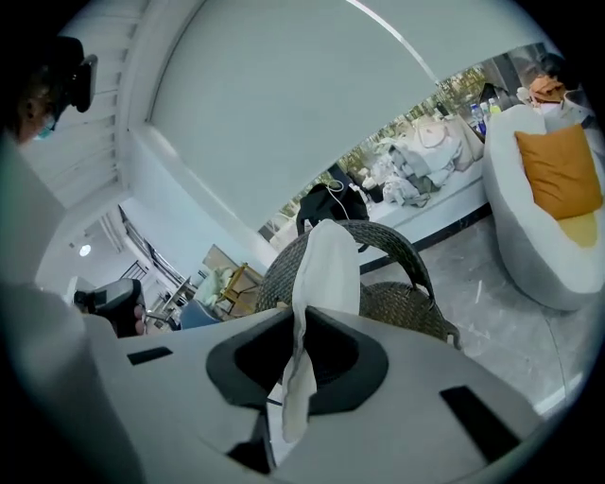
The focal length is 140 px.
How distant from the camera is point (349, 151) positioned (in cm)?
73.5

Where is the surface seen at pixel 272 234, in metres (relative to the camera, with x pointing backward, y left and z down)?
(-1.449, 0.315, -0.048)

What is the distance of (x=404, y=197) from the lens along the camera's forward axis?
61.0 cm

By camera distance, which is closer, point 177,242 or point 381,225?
point 381,225

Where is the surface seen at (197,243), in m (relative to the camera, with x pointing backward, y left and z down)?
(-1.428, 1.226, 0.044)

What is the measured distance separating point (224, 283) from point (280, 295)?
0.739m

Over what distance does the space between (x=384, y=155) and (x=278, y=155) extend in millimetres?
804

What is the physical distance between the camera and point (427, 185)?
1.635 feet

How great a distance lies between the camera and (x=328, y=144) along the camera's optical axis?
73.8 centimetres

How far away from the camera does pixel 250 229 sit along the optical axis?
4.300 feet

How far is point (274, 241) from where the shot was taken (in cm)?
108.1

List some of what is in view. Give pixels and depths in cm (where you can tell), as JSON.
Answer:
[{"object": "thin cushion", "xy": [325, 261]}, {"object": "chair", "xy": [398, 297], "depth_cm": 37.1}]

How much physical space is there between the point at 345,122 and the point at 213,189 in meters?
1.185

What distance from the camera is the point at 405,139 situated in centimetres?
56.3

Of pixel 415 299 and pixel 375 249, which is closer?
pixel 415 299

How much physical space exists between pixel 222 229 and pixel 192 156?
2.396ft

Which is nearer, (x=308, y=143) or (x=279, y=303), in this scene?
(x=279, y=303)

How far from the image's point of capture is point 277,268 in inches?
20.80
